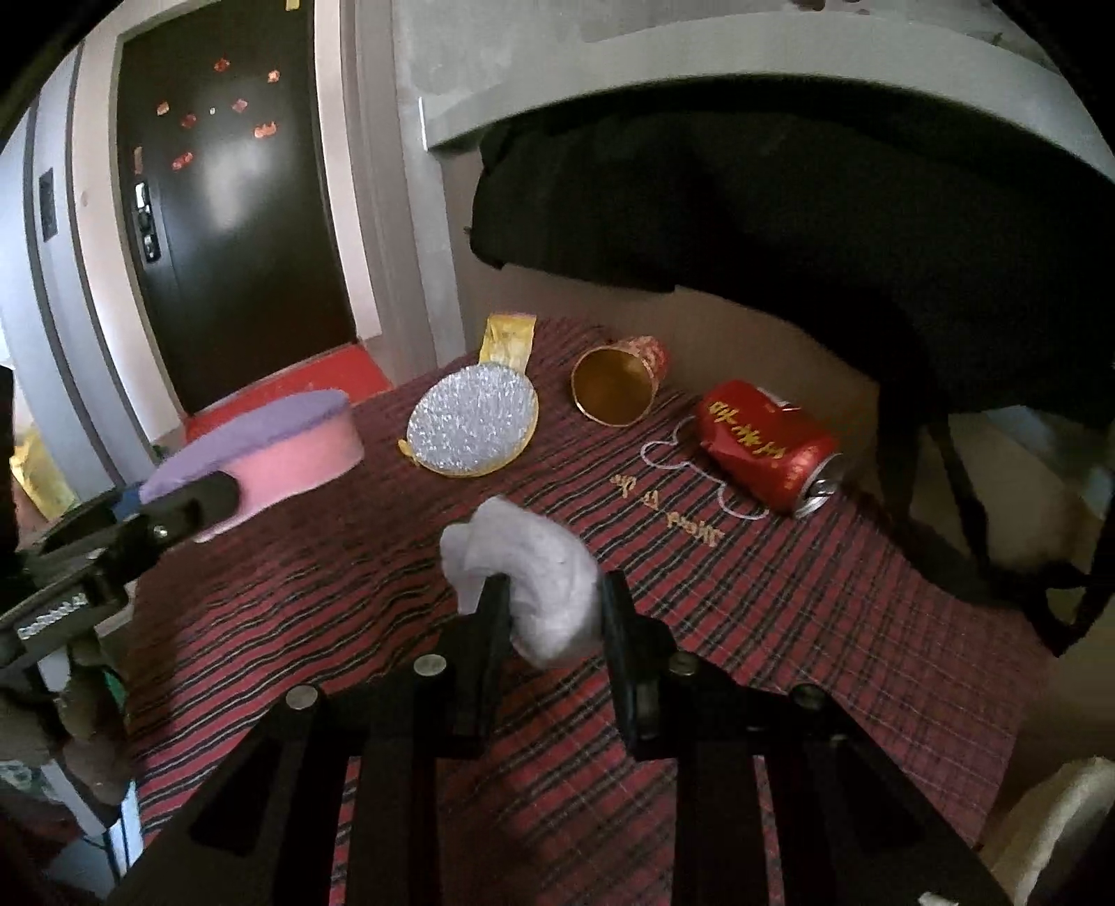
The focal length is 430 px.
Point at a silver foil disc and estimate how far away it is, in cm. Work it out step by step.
Location: (474, 418)
Edges: (412, 453), (535, 391)
Apparent size = √((535 − 412)² + (453 − 391)²) = 138 px
Actual size ≈ 10.5 cm
Depth = focal length × actual size / apparent size = 430 × 10.5 / 138 = 32.7 cm
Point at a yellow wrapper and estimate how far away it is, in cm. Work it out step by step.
Location: (509, 338)
Edges: (483, 335), (532, 347)
Apparent size = √((532 − 483)² + (347 − 335)²) = 50 px
Actual size ≈ 4.5 cm
Depth = focal length × actual size / apparent size = 430 × 4.5 / 50 = 38.7 cm
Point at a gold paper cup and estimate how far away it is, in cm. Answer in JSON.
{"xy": [617, 383], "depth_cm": 32.8}
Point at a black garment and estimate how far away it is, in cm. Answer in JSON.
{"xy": [802, 195], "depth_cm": 18.7}
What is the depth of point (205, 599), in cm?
21.8
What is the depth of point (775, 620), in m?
0.194
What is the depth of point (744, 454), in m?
0.245
